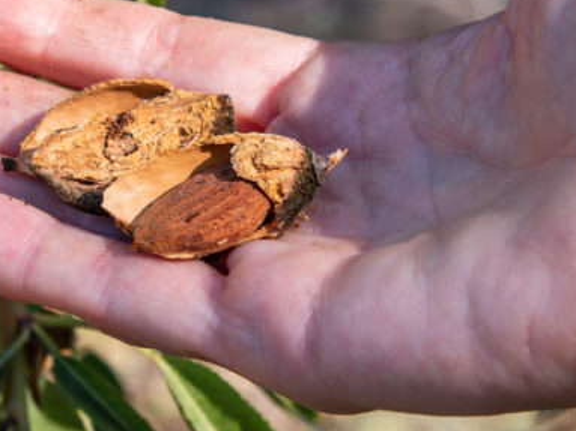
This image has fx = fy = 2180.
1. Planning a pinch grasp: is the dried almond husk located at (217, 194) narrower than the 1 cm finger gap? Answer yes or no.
no
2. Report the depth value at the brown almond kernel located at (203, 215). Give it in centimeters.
It's 39.6 cm away.
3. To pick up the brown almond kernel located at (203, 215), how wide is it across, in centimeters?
I'd say 1.4 cm.
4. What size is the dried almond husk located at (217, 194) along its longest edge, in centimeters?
I'd put the dried almond husk located at (217, 194) at 4.4 cm.
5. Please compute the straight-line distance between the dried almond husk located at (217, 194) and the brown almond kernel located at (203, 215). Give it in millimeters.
That's roughly 6 mm.
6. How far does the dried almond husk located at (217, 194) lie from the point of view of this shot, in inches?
15.7 in.
